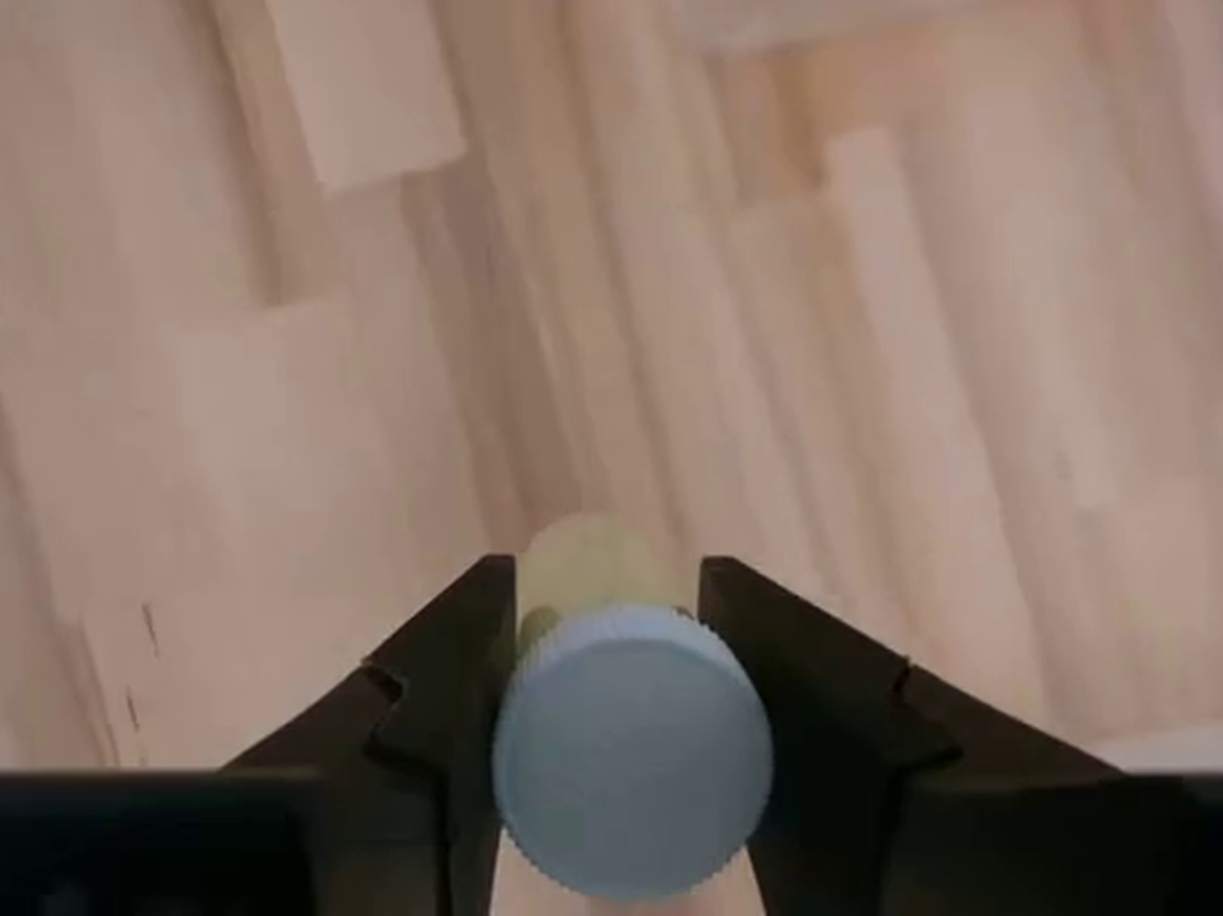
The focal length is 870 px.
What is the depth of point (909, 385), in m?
0.247
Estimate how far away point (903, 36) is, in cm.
24.8
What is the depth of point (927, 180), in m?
0.248
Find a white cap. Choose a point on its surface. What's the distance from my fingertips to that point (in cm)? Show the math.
Where the fingertips would meet: at (624, 584), depth ≈ 10.9 cm
White cap: at (634, 743), depth ≈ 7.6 cm
Forward = object depth - fingertip depth = 7.6 - 10.9 = -3.3 cm
Right of the fingertips ≈ -0.2 cm
Down from the fingertips ≈ 0.9 cm
Straight-line distance = √(forward² + right² + down²) = √((-3.3)² + (-0.2)² + 0.9²) = 3.4 cm
